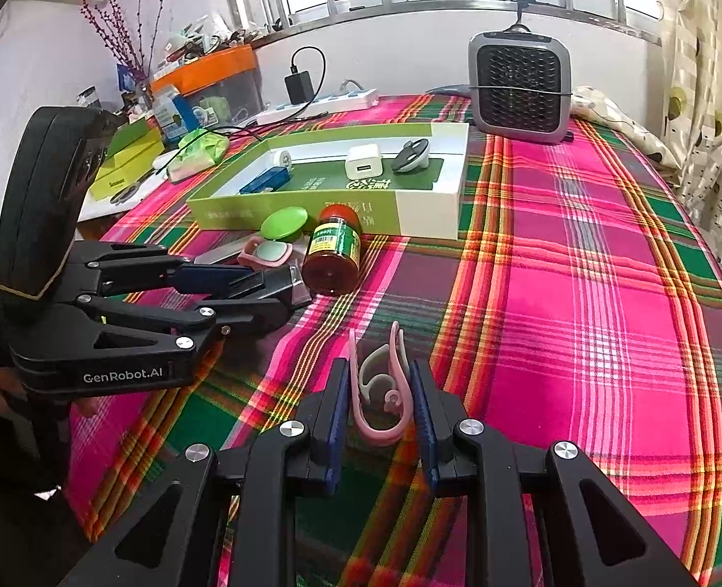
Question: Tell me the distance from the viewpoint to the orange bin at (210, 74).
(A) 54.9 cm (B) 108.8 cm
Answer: A

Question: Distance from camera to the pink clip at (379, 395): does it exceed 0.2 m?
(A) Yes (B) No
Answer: B

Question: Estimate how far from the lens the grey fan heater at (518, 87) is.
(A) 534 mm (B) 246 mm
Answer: B

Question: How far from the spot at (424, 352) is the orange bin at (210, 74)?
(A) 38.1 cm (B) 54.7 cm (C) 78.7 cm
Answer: C

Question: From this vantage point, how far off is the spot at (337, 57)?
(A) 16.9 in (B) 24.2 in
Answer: B

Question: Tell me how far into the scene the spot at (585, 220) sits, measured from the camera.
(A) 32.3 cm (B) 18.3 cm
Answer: B

